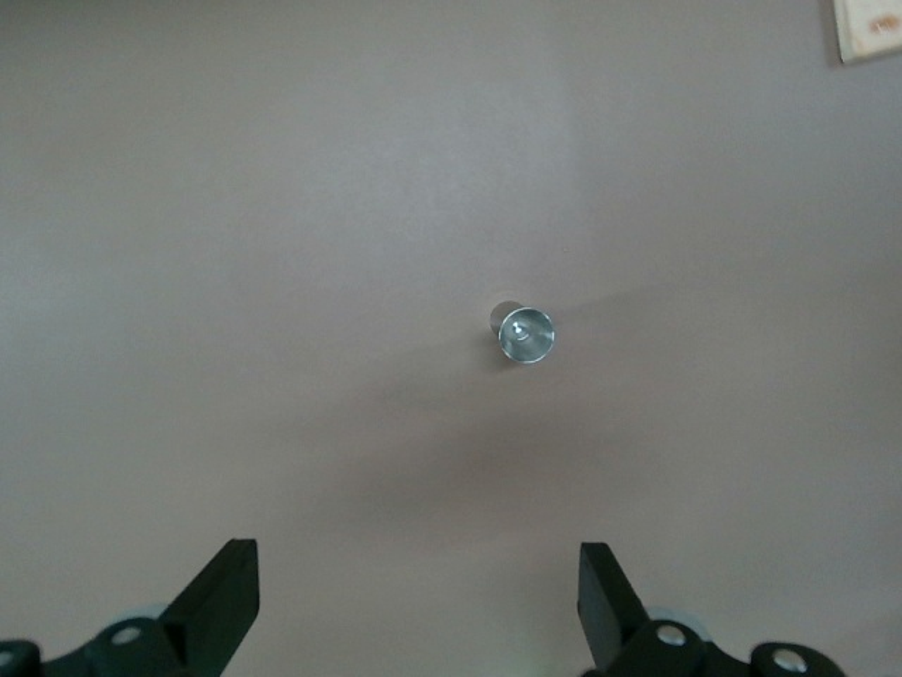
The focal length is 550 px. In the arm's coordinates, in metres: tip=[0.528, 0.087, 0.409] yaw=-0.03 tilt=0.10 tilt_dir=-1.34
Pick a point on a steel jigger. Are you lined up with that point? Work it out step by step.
Steel jigger: pixel (522, 334)
Spot straight below the gripper: (435, 331)
Gap right in the image ≈ 0.081 m
Gap up in the image ≈ 0.005 m
Image right, in the arm's axes = (cos(yaw), sin(yaw)) = (cos(-0.03), sin(-0.03)) = (1.000, -0.030)
Image up, in the arm's axes = (-sin(yaw), cos(yaw)) = (0.030, 1.000)
Move = gap right × image right + gap up × image up = 0.081 × (1.000, -0.030) + 0.005 × (0.030, 1.000) = (0.081, 0.003) m
New position = tip + move = (0.528, 0.087) + (0.081, 0.003) = (0.609, 0.090) m
Length of the move = √(0.081² + 0.003²) = 0.081 m
Lined up (within 0.02 m)? 0.081 ≥ 0.02, so no
